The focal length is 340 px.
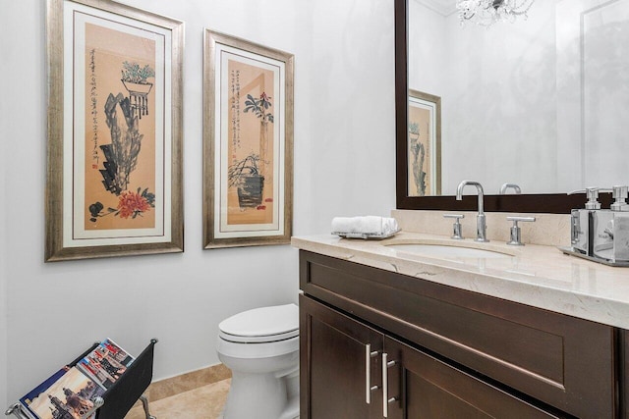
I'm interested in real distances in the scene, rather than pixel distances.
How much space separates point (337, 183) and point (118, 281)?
126 cm

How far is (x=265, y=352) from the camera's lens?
1.41 m

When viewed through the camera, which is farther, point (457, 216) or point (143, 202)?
point (143, 202)

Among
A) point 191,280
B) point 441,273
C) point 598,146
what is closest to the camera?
point 441,273

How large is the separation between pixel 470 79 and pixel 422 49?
0.31 meters

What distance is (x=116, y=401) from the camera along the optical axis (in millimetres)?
1235

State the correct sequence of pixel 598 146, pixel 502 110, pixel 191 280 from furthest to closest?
1. pixel 191 280
2. pixel 502 110
3. pixel 598 146

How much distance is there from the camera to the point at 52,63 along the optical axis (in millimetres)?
1450

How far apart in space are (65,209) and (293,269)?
1233mm

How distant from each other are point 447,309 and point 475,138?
83 centimetres

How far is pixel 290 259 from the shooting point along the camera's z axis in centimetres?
214

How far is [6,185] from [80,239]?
34 cm

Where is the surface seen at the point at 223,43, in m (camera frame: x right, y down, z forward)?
(-0.50, -0.92, 1.88)

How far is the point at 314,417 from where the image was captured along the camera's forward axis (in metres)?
1.15

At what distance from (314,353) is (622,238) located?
2.93 ft

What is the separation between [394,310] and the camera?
2.84ft

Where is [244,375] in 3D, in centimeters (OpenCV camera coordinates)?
(-31, 73, 148)

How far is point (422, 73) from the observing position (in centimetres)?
151

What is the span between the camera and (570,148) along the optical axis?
3.40ft

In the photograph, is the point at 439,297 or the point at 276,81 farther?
the point at 276,81

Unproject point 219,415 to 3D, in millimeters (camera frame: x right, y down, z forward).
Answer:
(-451, 982, 1611)

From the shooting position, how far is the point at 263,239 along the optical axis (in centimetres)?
203
